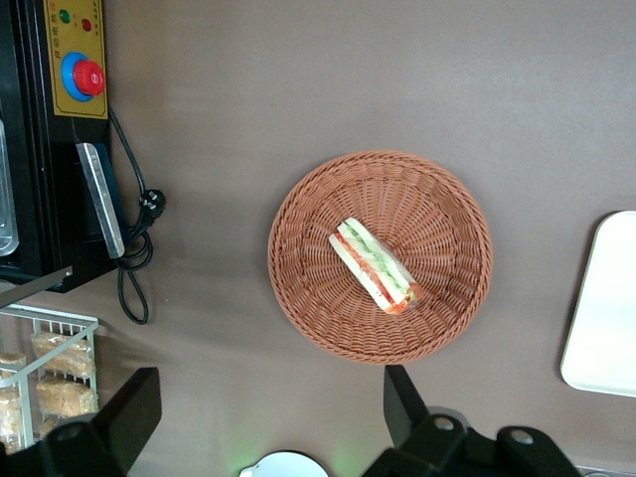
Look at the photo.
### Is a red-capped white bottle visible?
no

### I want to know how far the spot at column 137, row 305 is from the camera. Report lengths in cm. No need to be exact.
I'd estimate 64 centimetres.

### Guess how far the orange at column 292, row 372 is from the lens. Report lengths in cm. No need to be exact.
This image doesn't seem to have an orange in it.

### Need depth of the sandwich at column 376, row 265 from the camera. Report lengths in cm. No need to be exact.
Around 47 centimetres.

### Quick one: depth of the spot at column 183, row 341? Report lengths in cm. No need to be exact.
Approximately 65 centimetres.

